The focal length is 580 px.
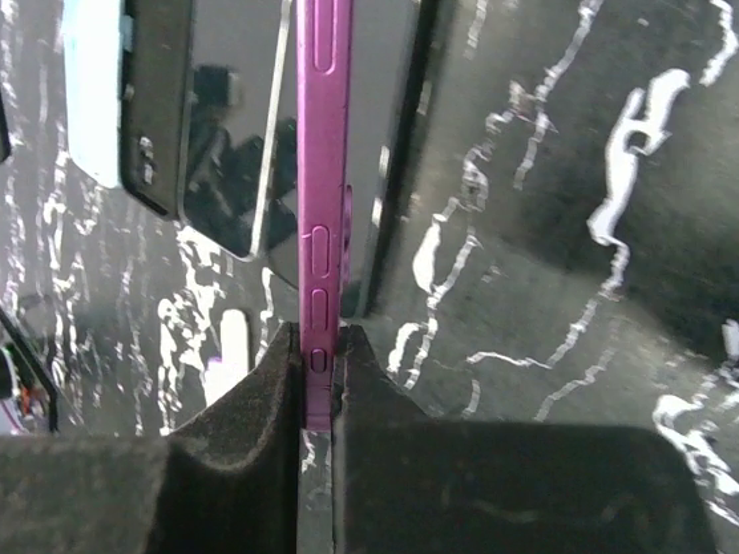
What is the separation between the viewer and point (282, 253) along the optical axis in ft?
0.911

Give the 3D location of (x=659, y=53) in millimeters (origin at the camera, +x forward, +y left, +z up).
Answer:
(158, -79, 61)

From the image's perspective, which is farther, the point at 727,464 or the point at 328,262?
the point at 727,464

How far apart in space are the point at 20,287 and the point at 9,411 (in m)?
0.177

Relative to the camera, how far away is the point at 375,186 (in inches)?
9.09

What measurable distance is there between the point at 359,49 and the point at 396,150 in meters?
0.044

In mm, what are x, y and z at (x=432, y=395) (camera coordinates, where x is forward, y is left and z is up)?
(236, -25, -48)

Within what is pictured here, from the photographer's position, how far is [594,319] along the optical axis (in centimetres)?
18.4

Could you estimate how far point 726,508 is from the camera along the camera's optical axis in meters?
0.168

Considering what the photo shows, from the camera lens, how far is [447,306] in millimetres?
223

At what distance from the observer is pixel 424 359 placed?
236mm

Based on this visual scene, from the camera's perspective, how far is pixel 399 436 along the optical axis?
0.112 feet

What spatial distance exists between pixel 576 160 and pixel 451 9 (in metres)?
0.069

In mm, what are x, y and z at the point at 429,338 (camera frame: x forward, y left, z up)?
(232, -24, -24)

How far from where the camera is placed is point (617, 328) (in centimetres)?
18.0

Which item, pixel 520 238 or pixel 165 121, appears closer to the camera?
pixel 520 238

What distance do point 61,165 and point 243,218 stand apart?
26.8 centimetres

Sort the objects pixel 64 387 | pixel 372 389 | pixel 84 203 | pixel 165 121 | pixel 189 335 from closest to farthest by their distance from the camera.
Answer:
pixel 372 389 < pixel 165 121 < pixel 189 335 < pixel 84 203 < pixel 64 387

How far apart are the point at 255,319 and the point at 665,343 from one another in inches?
8.12

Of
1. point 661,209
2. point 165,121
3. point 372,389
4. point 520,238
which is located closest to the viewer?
point 372,389

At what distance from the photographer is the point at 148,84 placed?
13.36 inches

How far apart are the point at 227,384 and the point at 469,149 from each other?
212mm
